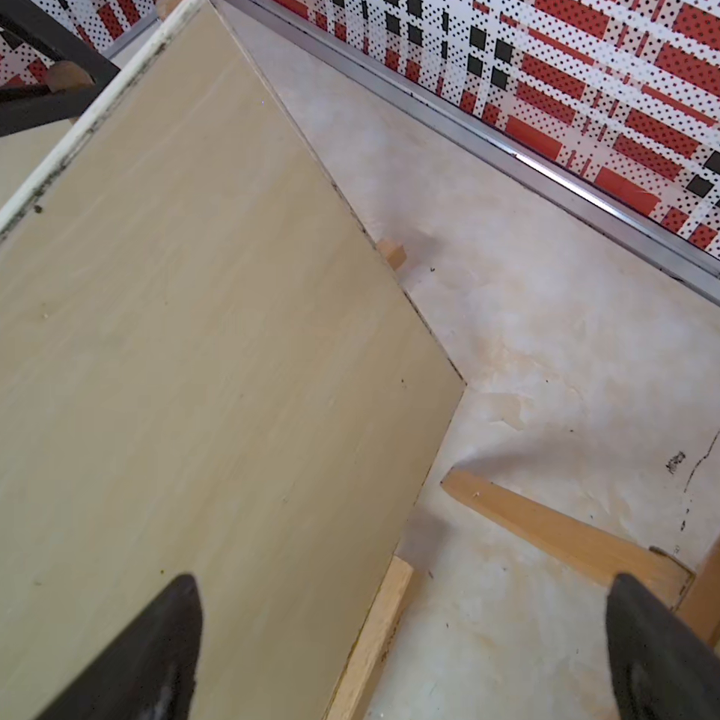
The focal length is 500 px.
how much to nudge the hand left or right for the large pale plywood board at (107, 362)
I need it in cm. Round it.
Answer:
left by 10
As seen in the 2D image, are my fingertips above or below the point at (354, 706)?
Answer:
above
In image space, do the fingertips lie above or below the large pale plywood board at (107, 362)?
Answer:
below
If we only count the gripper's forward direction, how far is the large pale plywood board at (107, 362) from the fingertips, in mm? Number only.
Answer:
82
